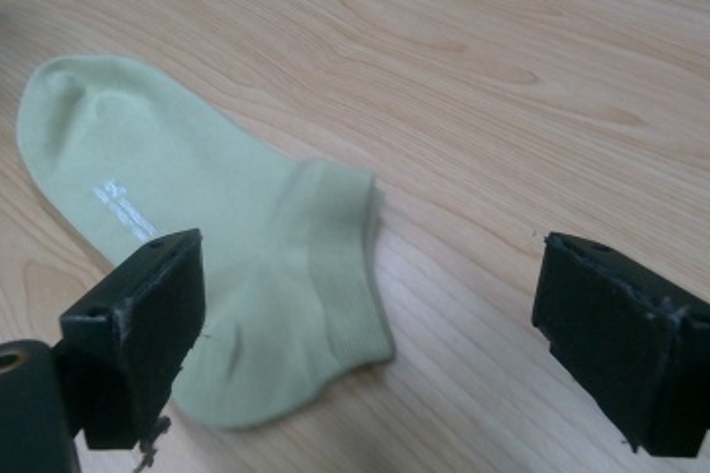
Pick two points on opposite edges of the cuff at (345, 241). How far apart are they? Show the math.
Actual span: about 6.8 cm
Endpoints: (338, 165), (357, 365)
Apparent span = sqrt((357 - 338)^2 + (365 - 165)^2) = 201 px
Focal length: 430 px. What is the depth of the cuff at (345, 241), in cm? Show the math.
Depth = focal length * actual span / apparent span = 430 * 6.8 / 201 = 14.5 cm
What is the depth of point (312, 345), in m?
0.137
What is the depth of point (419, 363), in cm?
13.7
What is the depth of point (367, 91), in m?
0.213
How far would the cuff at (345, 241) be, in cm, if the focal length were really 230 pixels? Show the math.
Depth = focal length * actual span / apparent span = 230 * 6.8 / 201 = 7.8 cm
